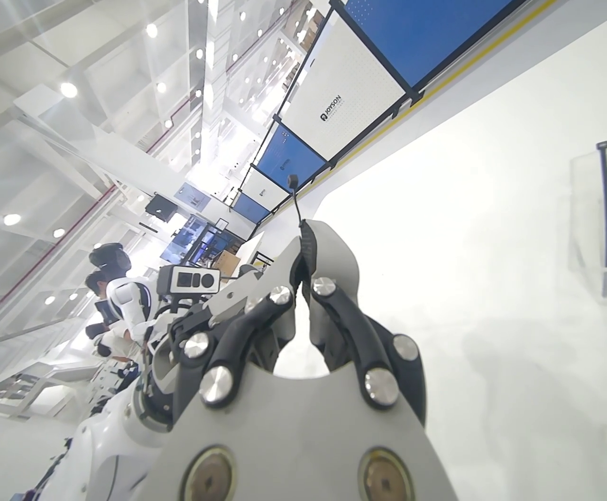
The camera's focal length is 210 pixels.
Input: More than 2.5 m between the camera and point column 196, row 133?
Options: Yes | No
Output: Yes
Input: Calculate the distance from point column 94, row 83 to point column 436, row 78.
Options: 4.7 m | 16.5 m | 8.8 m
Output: 4.7 m
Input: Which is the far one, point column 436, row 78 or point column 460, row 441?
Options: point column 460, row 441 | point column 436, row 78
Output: point column 436, row 78
